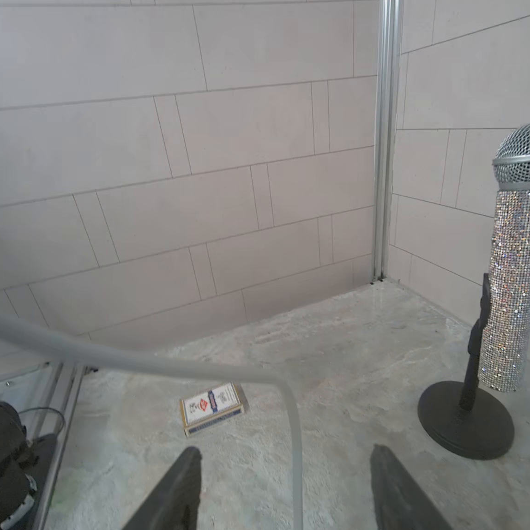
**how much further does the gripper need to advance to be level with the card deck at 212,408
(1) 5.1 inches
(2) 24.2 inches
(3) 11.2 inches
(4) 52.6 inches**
(3) 11.2 inches

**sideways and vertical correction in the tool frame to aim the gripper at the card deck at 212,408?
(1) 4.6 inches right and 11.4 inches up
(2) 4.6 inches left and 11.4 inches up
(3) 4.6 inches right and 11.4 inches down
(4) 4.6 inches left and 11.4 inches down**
(4) 4.6 inches left and 11.4 inches down

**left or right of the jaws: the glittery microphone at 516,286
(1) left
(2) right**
(2) right

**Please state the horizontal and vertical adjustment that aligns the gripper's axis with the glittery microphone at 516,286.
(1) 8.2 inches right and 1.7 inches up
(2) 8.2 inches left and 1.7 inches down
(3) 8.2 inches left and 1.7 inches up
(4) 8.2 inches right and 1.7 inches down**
(4) 8.2 inches right and 1.7 inches down

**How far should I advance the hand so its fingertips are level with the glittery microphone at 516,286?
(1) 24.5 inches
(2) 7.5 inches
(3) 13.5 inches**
(2) 7.5 inches

